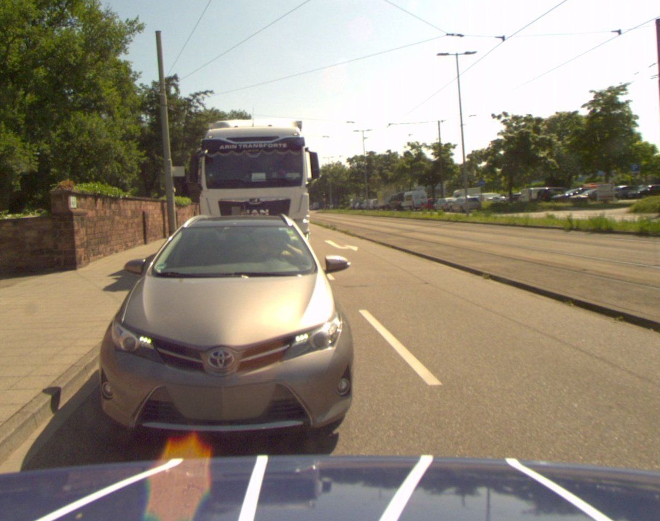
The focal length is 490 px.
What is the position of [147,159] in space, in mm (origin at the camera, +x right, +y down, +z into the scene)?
(-12044, -6527, 29749)

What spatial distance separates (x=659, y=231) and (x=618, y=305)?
943 centimetres

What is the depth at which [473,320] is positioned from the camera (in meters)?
7.33

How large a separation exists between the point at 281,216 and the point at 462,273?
4227 millimetres

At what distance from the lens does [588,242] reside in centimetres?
1620

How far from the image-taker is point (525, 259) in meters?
13.0

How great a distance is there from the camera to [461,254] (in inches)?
573

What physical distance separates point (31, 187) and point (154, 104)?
611 inches

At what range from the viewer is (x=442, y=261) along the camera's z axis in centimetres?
1323

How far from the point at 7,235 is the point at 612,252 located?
15.7 m

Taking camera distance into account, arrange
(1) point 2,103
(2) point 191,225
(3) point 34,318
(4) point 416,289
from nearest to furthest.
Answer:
(3) point 34,318 → (4) point 416,289 → (1) point 2,103 → (2) point 191,225

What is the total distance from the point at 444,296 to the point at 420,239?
1130 cm

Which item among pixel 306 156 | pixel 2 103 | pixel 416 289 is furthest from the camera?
pixel 2 103

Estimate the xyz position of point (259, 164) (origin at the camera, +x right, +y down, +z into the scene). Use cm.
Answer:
(-195, -252, 1239)

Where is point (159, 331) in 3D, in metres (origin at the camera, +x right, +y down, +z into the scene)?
(-1.15, 0.46, 3.13)

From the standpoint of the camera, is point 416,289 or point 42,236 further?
point 42,236

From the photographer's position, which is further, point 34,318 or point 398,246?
point 398,246

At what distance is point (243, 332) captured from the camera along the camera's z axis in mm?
3172

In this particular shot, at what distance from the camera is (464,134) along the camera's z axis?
3006 centimetres

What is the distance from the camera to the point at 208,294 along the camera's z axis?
3.79m

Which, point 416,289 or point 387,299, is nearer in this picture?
point 387,299

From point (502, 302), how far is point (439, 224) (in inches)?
825

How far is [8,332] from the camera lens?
605cm
